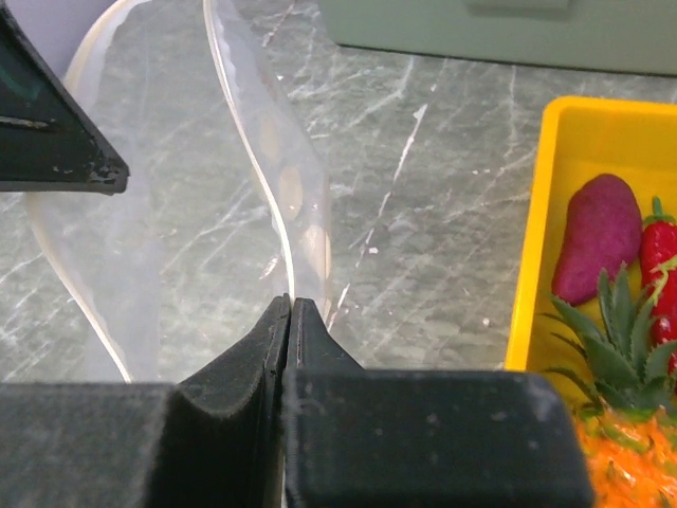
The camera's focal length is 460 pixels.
Relative to the camera, the surface at (437, 66) sits at a depth of 50.3 cm.
Of the surface at (249, 362) and the surface at (365, 342), the lower depth value goes to the surface at (249, 362).
The depth at the surface at (240, 214) is 45.6 cm.
The surface at (490, 349) sits 35.9 cm from the camera.
The surface at (410, 72) and the surface at (437, 66) are 2.9 cm apart.
Of the two, the surface at (633, 38) and the surface at (410, 72), the one nearest the camera is the surface at (633, 38).
